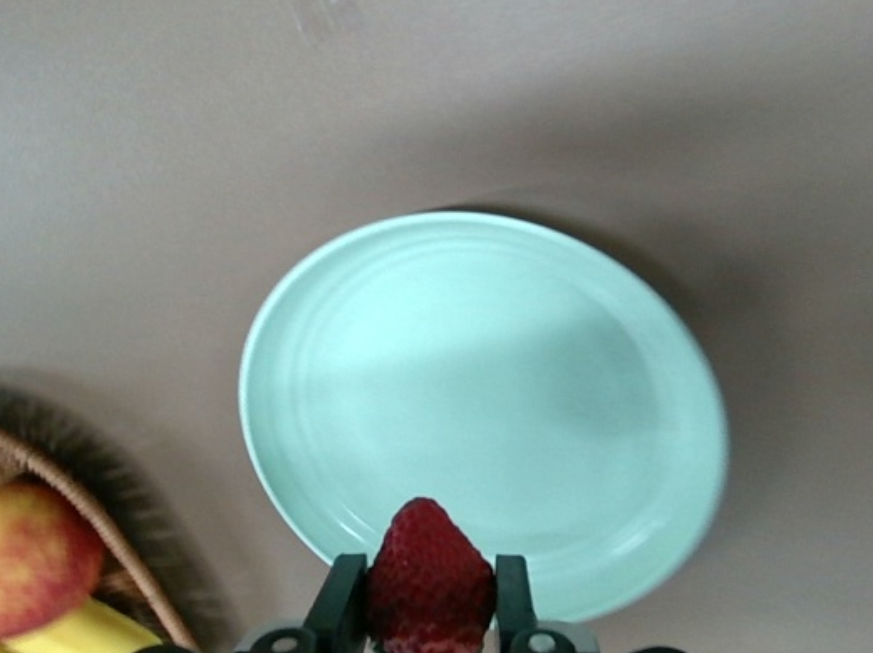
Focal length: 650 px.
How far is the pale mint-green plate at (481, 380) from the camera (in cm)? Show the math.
True size ≈ 19.1 cm
Edge pixels: (245, 347), (726, 467)
Apparent size = √((726 − 245)² + (467 − 347)²) = 496 px
Depth = focal length × true size / apparent size = 650 × 19.1 / 496 = 25.0 cm
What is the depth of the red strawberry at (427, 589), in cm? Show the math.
True size ≈ 2.9 cm
Edge pixels: (366, 589), (496, 589)
Apparent size = 496 − 366 = 130 px
Depth = focal length × true size / apparent size = 650 × 2.9 / 130 = 14.5 cm
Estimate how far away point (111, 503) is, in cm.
35.1
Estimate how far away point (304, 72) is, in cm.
23.4
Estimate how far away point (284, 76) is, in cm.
23.6
